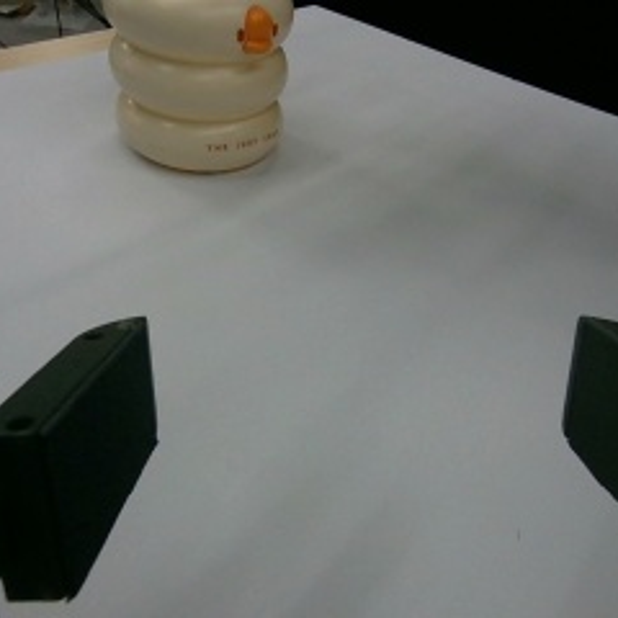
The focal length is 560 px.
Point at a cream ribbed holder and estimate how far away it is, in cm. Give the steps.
Location: (199, 88)
Edge pixels: (119, 86), (284, 86)
Size in the image = 284 - 119 = 165 px
Physical size ~ 9.2 cm
Distance = focal length * physical size / size in the image = 560 * 9.2 / 165 = 31.2 cm
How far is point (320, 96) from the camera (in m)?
0.445
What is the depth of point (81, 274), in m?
0.262
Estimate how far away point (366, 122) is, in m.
0.421
